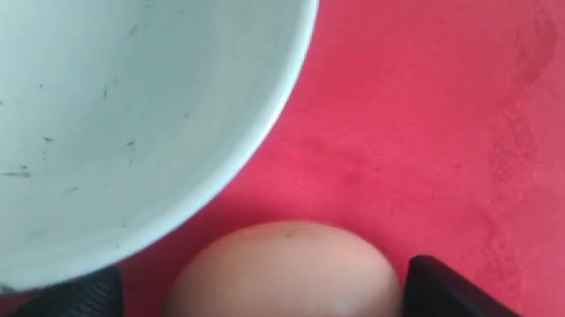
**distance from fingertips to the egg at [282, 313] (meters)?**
The fingertips are 0.023 m from the egg at [282, 313].

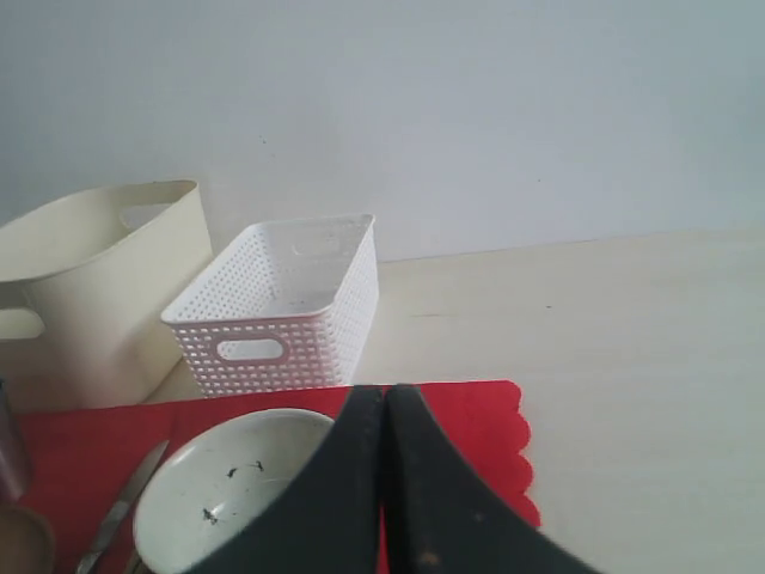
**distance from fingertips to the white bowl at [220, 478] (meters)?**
The fingertips are 0.316 m from the white bowl at [220, 478].

